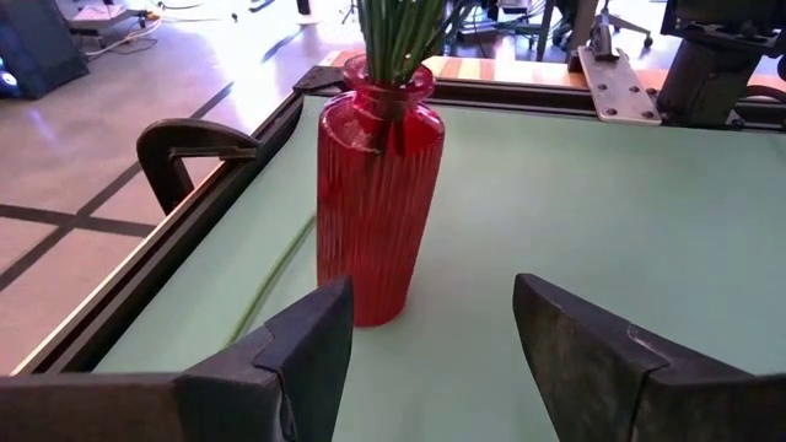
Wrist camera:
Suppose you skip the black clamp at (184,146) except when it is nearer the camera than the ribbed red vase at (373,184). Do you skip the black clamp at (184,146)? yes
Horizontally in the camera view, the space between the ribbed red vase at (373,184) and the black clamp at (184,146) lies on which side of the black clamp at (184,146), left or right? right
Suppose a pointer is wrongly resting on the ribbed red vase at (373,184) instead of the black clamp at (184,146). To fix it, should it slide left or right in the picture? left
